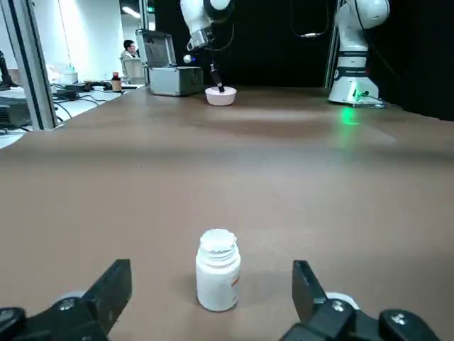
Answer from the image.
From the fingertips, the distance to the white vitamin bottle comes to 4.0 centimeters.
